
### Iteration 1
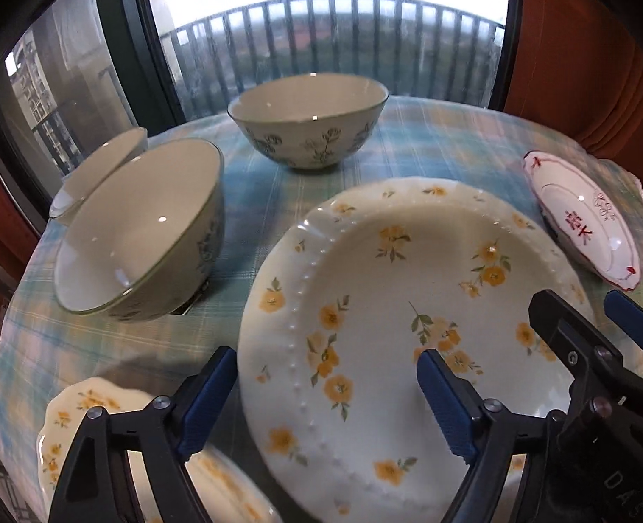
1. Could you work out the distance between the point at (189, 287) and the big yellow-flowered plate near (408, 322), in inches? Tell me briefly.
Straight line: 4.5 inches.

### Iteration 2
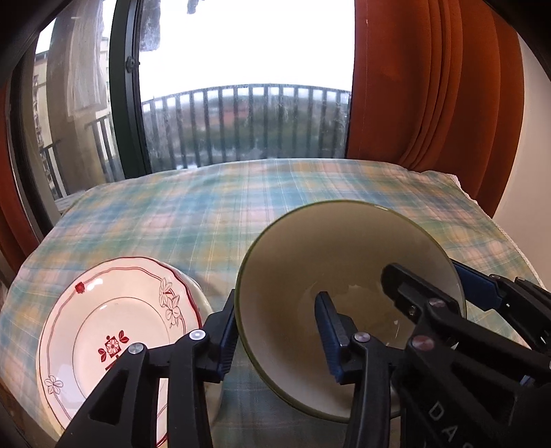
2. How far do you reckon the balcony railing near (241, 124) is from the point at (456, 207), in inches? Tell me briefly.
Best guess: 26.1 inches.
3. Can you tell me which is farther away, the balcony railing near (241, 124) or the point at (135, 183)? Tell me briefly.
Farther: the balcony railing near (241, 124)
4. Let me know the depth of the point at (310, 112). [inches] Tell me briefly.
Approximately 22.6 inches.
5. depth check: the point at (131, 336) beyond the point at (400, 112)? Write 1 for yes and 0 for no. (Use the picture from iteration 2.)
0
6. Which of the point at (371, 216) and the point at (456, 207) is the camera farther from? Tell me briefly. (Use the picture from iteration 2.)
the point at (456, 207)
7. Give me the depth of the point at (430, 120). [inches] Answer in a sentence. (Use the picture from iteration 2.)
I'd say 14.8 inches.
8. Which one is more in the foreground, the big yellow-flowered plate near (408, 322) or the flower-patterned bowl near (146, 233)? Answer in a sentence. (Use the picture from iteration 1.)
The big yellow-flowered plate is the nearer one.
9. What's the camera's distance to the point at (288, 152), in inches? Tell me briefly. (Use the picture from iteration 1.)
6.7 inches or so.
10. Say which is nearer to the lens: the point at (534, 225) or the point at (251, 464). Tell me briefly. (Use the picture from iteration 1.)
The point at (251, 464).
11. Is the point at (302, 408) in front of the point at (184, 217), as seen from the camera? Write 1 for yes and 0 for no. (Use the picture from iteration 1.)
1
